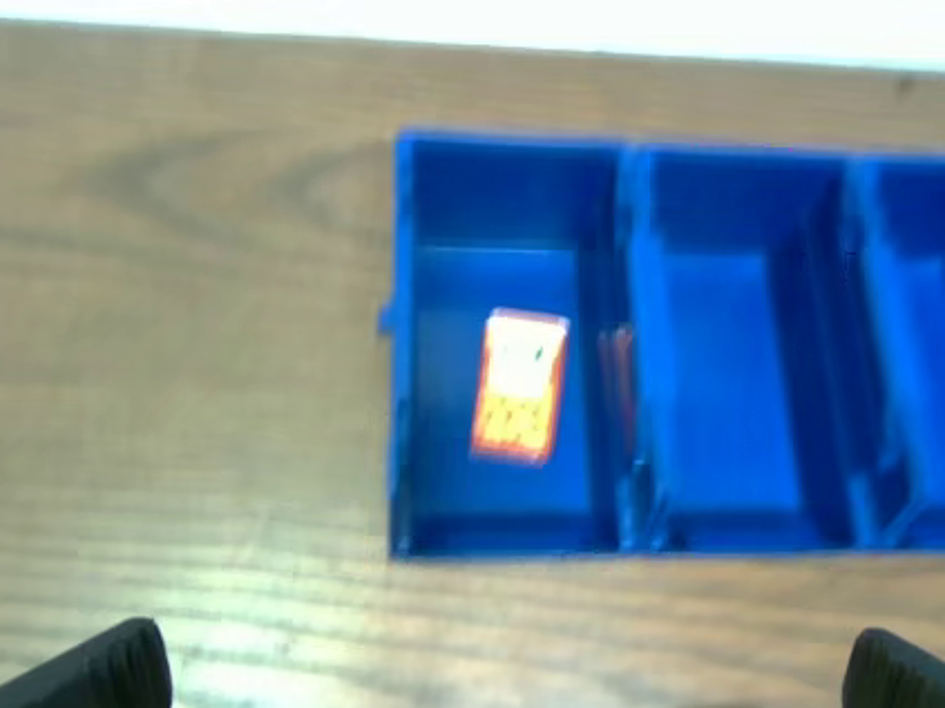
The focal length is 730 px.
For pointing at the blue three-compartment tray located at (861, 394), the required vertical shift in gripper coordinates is down.
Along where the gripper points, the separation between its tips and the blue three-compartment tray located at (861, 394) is 21.2 centimeters.
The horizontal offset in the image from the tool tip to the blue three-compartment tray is 14.2 centimeters to the right.
